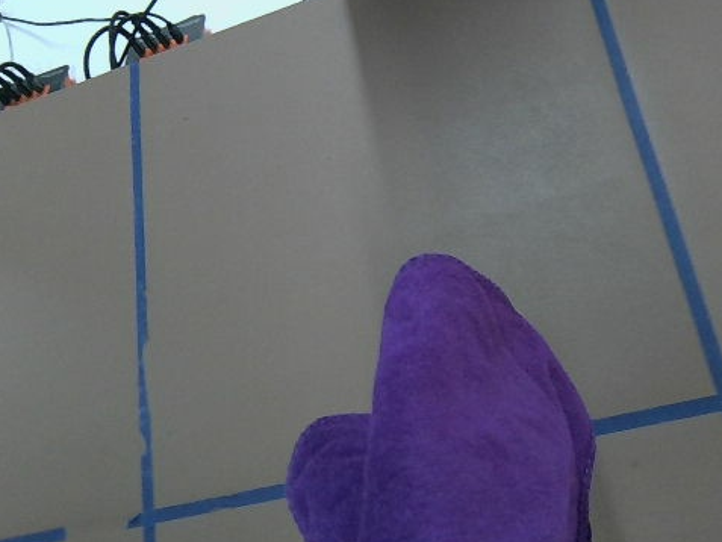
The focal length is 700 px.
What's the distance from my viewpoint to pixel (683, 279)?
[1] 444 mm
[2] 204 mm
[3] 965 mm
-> [1] 444 mm
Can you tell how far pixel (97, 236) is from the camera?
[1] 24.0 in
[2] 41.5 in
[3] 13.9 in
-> [1] 24.0 in
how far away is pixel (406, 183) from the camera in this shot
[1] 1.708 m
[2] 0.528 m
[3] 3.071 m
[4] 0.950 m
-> [2] 0.528 m
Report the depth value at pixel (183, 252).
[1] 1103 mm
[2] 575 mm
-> [2] 575 mm
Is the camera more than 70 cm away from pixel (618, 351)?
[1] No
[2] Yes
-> [1] No
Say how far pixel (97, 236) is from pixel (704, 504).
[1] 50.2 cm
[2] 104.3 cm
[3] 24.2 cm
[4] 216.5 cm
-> [1] 50.2 cm
